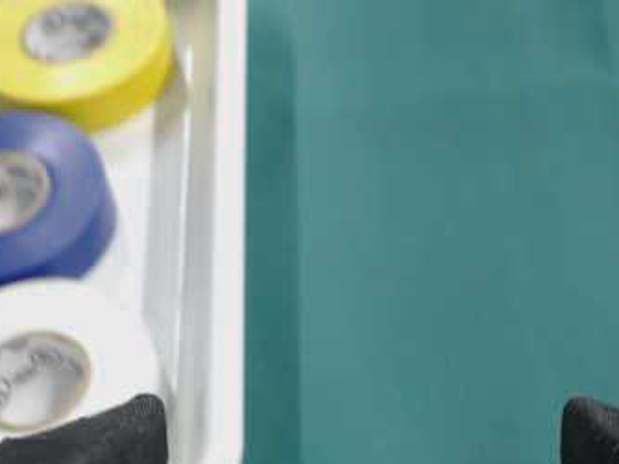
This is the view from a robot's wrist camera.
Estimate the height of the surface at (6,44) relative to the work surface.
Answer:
The surface at (6,44) is 2.2 cm above the work surface.
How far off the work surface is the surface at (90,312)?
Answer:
The surface at (90,312) is 1.9 cm above the work surface.
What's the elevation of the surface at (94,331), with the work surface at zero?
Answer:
Relative to the work surface, the height of the surface at (94,331) is 2.0 cm.
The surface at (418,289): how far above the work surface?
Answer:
Relative to the work surface, the height of the surface at (418,289) is 0.0 cm.
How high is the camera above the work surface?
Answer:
The camera is 30.5 cm above the work surface.
